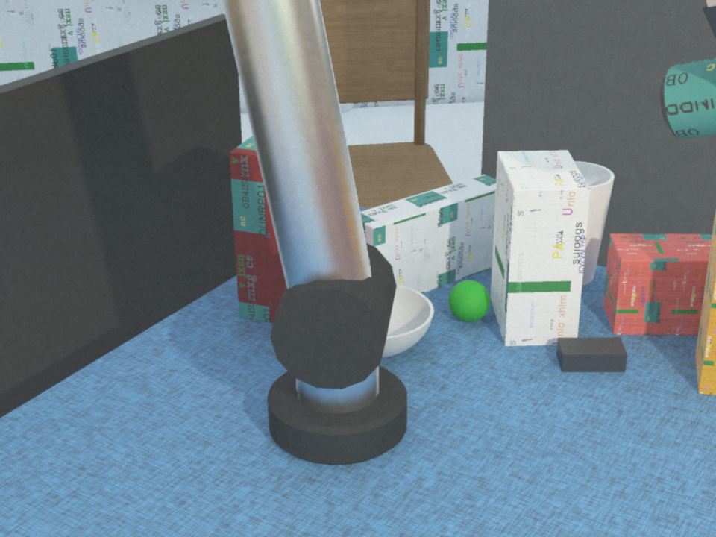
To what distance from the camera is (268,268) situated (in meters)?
1.09

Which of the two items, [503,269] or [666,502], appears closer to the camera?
[666,502]

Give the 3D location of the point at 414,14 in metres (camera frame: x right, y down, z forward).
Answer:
(0.132, -0.594, 2.698)

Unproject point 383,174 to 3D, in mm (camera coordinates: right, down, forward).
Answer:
(59, -217, 2655)

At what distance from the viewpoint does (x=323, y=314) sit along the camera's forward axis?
852 mm

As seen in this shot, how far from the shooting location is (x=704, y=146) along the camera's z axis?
148.6 cm

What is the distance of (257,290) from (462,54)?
357.2cm

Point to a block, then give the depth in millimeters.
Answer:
(591, 354), 1018 millimeters

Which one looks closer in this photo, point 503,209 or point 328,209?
point 328,209

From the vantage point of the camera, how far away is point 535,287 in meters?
1.04

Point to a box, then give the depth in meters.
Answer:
[436, 233], 1.147 meters

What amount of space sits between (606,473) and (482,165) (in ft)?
2.78

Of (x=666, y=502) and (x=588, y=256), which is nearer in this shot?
(x=666, y=502)

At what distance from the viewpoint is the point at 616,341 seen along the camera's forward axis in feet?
3.41

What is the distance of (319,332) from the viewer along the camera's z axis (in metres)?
0.86

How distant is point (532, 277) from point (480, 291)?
2.72 inches

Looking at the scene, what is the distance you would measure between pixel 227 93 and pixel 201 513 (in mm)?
678

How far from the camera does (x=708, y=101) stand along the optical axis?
0.79m

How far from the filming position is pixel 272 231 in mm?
1067
